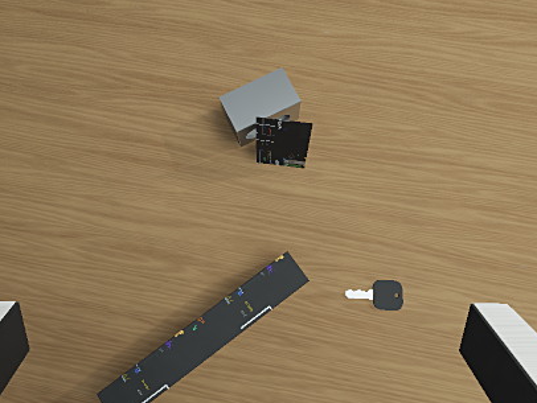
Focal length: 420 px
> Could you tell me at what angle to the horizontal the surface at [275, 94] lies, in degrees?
0
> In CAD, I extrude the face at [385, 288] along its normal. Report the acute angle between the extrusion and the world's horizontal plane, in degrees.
90
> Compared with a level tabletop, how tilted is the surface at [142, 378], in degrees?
0
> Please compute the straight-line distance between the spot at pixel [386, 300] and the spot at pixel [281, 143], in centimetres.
17.6
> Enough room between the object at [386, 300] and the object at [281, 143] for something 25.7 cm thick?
No.
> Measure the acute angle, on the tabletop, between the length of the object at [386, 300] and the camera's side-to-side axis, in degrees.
2
